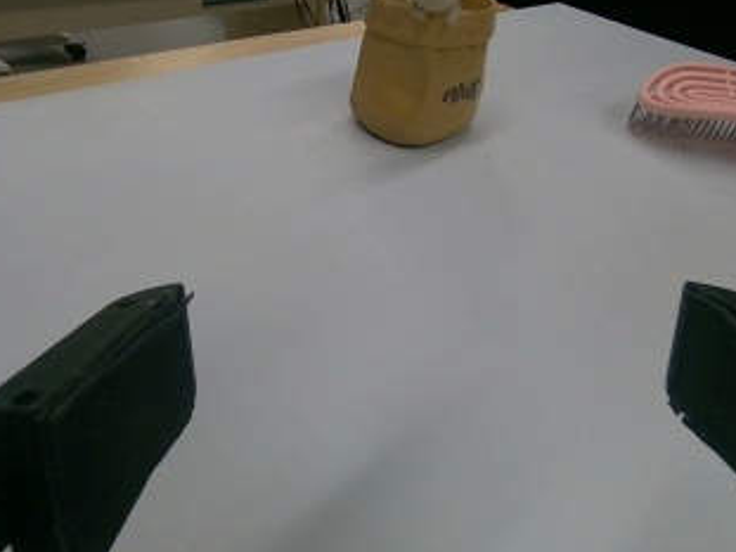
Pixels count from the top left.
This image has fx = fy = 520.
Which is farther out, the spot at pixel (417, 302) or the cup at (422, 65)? The cup at (422, 65).
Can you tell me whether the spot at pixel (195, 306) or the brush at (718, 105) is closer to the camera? The spot at pixel (195, 306).
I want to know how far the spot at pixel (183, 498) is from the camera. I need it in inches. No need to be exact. Approximately 6 in.
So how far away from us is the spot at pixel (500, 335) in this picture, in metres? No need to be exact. Approximately 0.20 m.
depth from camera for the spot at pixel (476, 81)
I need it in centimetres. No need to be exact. Approximately 31 cm.
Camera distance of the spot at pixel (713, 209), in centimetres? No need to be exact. Approximately 29 cm.
